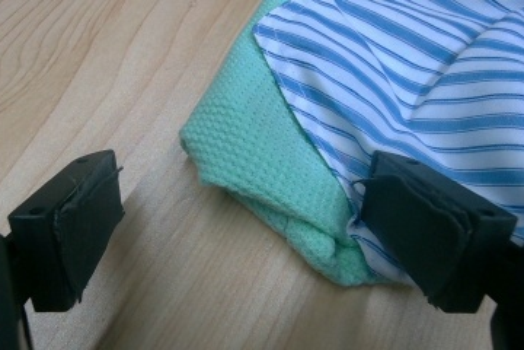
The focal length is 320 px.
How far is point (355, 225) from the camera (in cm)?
8.4
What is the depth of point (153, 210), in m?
0.104
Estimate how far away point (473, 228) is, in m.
0.058
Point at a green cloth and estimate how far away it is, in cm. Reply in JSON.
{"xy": [251, 150], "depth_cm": 8.3}
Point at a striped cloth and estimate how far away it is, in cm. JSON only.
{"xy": [399, 72], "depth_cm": 10.3}
